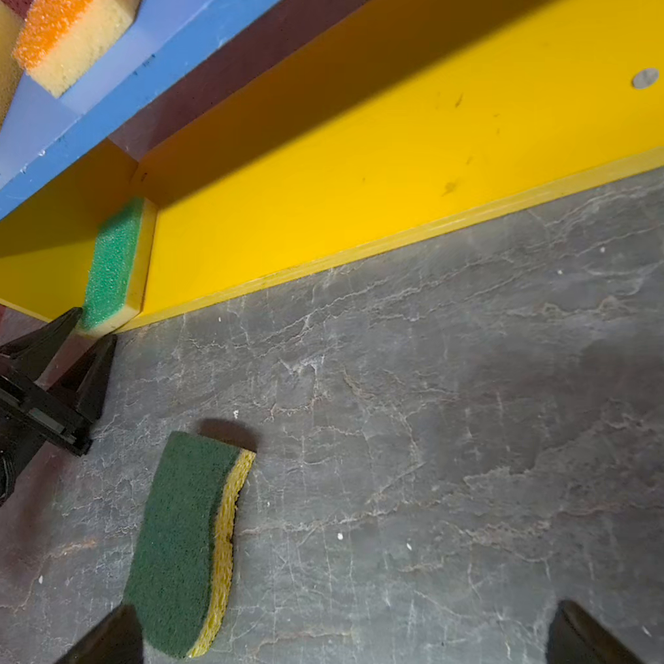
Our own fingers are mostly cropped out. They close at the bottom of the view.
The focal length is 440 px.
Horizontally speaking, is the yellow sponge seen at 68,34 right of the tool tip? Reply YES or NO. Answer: NO
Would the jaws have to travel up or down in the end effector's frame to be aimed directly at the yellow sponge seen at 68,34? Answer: up
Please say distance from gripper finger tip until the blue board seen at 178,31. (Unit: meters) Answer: 0.186
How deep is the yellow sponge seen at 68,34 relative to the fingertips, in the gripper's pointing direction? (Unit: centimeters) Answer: 17.4
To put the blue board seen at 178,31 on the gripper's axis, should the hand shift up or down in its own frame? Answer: up
